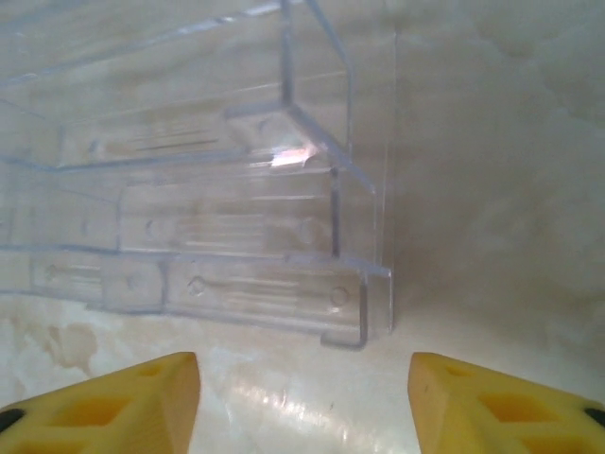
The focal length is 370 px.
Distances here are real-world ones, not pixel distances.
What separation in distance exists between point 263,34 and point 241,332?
0.381 ft

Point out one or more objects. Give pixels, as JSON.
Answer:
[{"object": "clear tiered plastic stand", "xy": [237, 237]}]

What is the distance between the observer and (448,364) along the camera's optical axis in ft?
0.268

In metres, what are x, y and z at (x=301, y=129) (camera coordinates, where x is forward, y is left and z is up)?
(0.135, 0.001, 0.037)

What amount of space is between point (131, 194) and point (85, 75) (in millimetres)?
69

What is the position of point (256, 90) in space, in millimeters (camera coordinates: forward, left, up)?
(143, 18, 54)

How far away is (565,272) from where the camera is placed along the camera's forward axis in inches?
4.03

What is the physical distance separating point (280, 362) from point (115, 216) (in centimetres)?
10.5

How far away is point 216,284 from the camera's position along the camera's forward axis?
0.153 metres

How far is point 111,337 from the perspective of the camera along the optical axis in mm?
179

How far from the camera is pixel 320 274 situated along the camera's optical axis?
0.437ft

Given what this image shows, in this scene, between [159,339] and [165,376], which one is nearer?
[165,376]

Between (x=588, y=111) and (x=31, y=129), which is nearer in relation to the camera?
(x=588, y=111)

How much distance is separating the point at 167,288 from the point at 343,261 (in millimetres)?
83

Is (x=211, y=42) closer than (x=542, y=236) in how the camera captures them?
No

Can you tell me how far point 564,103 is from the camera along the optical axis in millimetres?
102

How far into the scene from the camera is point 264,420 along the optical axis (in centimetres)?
14.4

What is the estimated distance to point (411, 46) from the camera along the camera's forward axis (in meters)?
0.119
